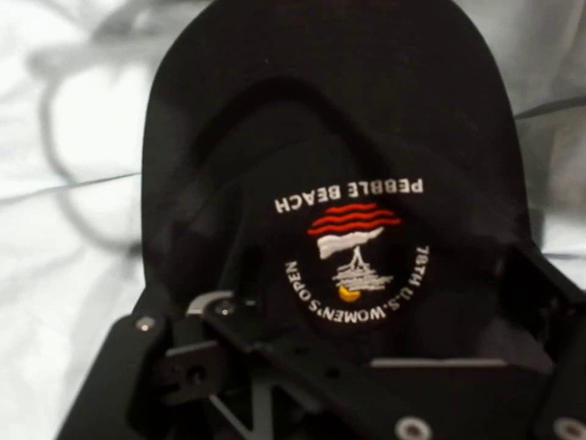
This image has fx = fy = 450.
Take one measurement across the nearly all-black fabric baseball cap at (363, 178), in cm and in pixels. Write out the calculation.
Real size ≈ 16.2 cm
Endpoints: (142, 172), (524, 184)
Size in the image = sqrt((524 - 142)^2 + (184 - 172)^2) = 382 px
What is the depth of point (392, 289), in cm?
16.1
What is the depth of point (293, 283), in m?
0.16
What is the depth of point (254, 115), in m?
0.17
